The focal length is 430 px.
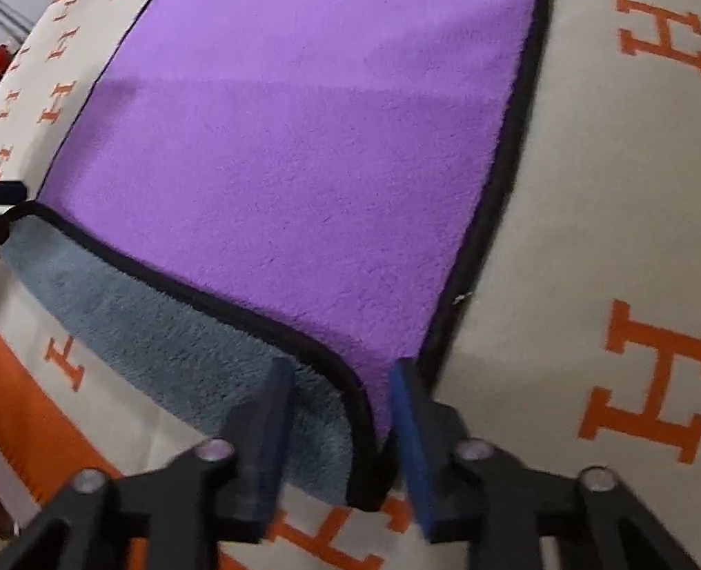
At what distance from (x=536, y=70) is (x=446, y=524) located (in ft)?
0.514

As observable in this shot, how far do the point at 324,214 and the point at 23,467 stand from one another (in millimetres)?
260

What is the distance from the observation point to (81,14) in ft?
1.086

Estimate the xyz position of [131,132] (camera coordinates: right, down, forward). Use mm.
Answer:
(-129, -88, 213)

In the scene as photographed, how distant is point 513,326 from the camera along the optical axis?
12.7cm

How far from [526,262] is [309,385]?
0.264 ft

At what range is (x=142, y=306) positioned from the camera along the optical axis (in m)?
0.166

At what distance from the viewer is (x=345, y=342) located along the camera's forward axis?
14.1 centimetres

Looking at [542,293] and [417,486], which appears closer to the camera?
[417,486]

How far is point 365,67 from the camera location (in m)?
0.164

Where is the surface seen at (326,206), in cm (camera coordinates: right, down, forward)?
(-0.9, -2.9, 15.5)

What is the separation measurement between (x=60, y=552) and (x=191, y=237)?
144 millimetres

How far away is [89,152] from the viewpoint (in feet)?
0.744

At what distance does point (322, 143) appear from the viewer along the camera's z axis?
162 millimetres

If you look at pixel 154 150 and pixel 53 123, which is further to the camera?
pixel 53 123

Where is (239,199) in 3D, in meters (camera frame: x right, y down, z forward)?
(-0.047, -0.036, 0.171)

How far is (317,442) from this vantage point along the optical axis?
0.415 feet

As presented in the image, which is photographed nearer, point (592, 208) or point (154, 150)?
point (592, 208)

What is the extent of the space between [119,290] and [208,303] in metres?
0.053

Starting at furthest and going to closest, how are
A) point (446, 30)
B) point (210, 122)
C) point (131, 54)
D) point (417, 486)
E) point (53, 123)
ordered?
point (53, 123) > point (131, 54) > point (210, 122) > point (446, 30) > point (417, 486)

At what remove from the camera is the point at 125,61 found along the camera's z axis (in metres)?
0.240

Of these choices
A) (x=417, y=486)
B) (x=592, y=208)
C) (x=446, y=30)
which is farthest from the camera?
(x=446, y=30)
